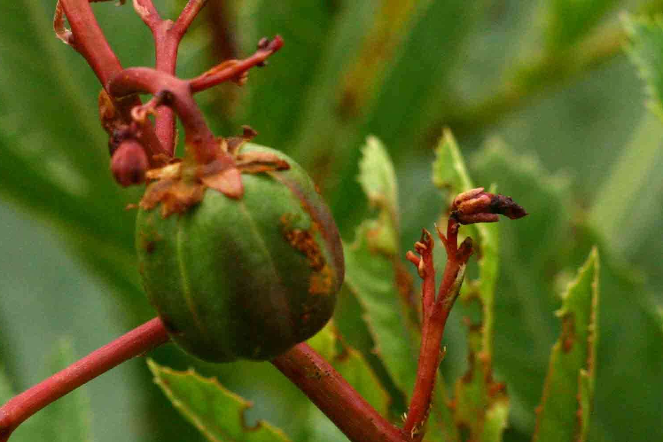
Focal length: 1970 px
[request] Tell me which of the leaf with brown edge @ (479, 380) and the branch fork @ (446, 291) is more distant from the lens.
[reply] leaf with brown edge
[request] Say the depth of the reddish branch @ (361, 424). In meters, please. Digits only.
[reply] 0.109
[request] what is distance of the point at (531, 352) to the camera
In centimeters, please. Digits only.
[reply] 16.8
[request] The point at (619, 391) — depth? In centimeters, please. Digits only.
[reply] 16.7
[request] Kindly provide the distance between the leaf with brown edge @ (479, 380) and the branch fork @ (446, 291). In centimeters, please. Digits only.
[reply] 2.4
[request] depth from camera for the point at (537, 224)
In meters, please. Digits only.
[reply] 0.170
